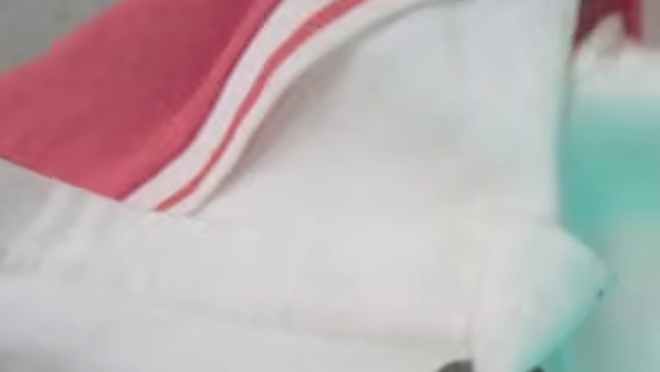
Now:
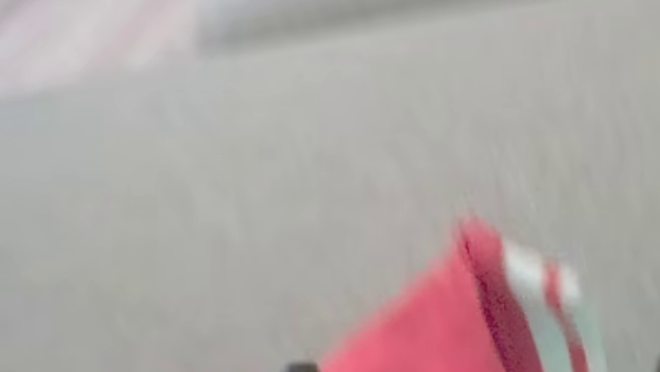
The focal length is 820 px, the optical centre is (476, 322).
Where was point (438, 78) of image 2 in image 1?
out of view
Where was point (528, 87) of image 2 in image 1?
out of view
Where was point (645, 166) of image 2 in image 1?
out of view
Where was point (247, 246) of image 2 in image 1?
out of view
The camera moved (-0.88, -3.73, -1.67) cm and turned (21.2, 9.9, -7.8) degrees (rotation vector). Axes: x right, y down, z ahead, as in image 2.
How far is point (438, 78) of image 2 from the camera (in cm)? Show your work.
Match in image 1: out of view, so can't triangulate
Estimated depth ≈ 32.4 cm
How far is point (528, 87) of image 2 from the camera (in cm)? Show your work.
Match in image 1: out of view, so can't triangulate
Estimated depth ≈ 30.5 cm
